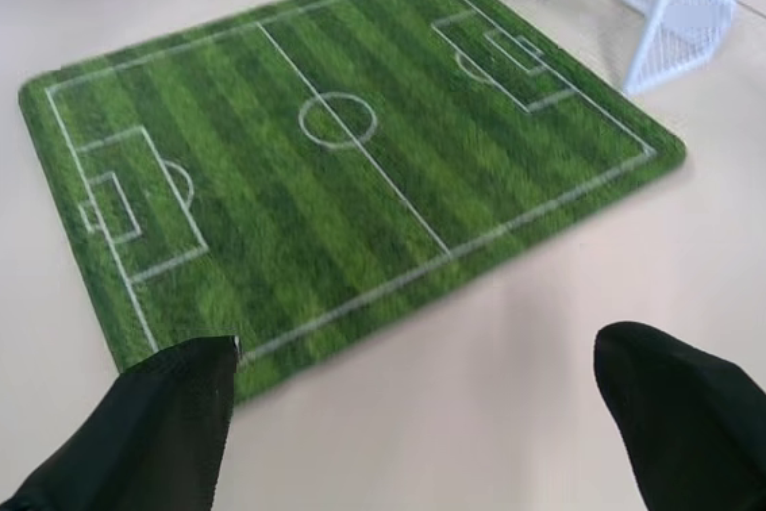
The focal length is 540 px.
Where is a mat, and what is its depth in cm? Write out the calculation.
Position in the image: (327, 160)
Edges: (77, 262), (592, 72)
Size in pixels = sqrt((592 - 77)^2 + (262 - 72)^2) = 549 px
Actual size ≈ 22.2 cm
Depth = focal length * actual size / size in pixels = 540 * 22.2 / 549 = 21.8 cm
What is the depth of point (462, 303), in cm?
17.3
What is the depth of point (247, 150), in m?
0.21
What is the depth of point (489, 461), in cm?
14.6
